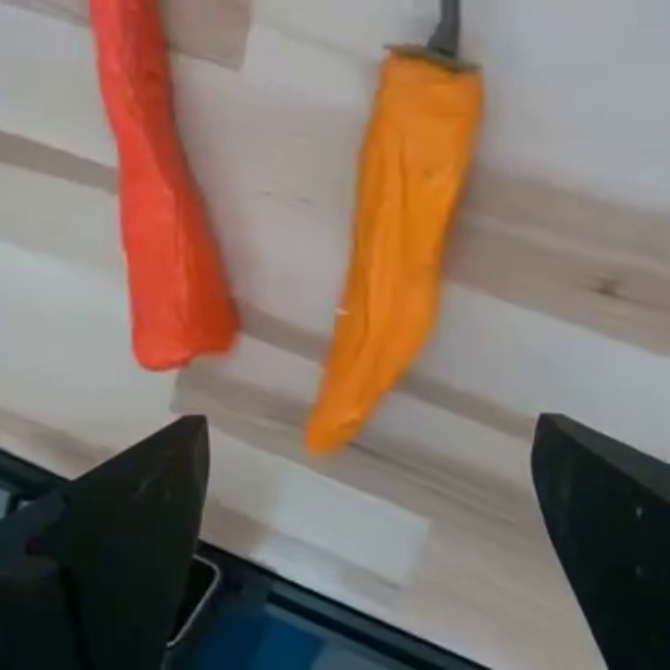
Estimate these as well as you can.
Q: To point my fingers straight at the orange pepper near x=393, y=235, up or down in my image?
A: Up.
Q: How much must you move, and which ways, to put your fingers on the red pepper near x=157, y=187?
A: 6cm left, 3cm up and 11cm forward.
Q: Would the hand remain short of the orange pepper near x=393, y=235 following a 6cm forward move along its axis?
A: Yes.
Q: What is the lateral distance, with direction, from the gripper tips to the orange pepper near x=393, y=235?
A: 1cm right.
